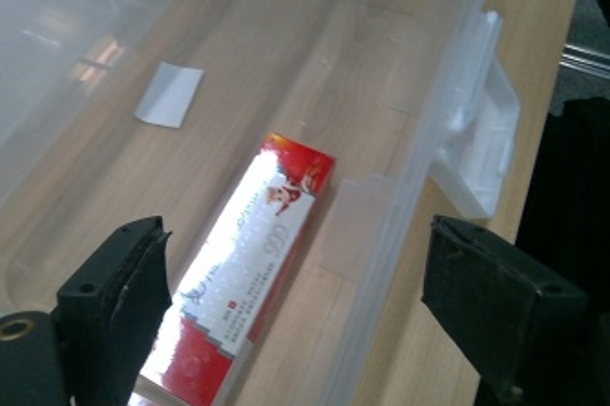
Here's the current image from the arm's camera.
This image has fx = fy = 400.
Query: How long would the red carton be if I held it up to a ruler in centimetres? Digits only.
Result: 14.4
Query: Quick one: is the red carton under 7 cm wide? True or false?
Result: True
Query: Give the 3D distance separating the red carton near x=218, y=313 and the box near x=15, y=169. Answer in centimetres. Digits only.
Result: 17.2
Query: Compare the box near x=15, y=169 with the red carton: which one is closer to the camera?
Result: red carton
